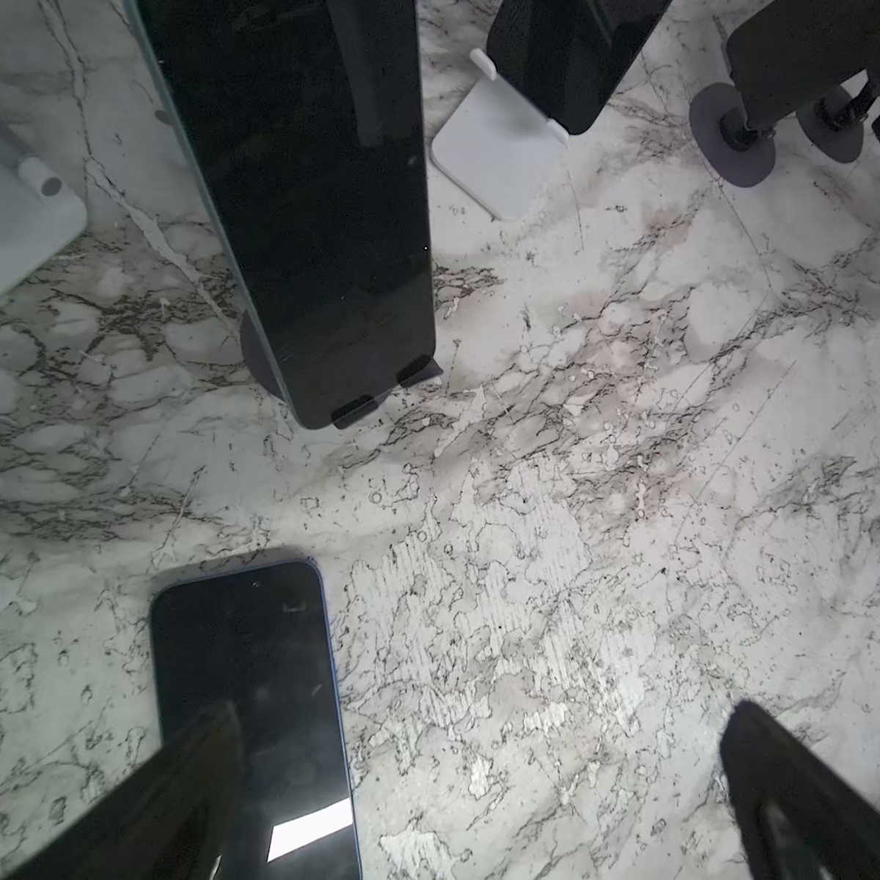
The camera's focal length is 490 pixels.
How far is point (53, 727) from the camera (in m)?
0.200
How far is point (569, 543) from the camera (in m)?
0.290
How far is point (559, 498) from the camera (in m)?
0.292
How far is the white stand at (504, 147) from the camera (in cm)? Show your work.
Physical size ≈ 7.2 cm
Edges: (457, 107), (548, 185)
Size in pixels = √((548 - 457)² + (185 - 107)²) = 120 px
Depth = focal length × physical size / size in pixels = 490 × 7.2 / 120 = 29.4 cm
